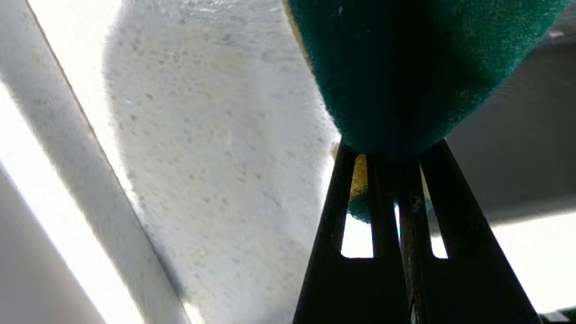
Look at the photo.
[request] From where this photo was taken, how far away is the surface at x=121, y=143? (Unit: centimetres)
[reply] 25.5 cm.
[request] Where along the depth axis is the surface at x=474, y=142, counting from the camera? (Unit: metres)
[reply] 0.353 m.
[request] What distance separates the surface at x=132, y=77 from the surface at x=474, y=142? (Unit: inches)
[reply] 9.8 in.
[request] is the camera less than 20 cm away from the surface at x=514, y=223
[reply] No.
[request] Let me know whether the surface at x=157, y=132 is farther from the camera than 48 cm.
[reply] No.
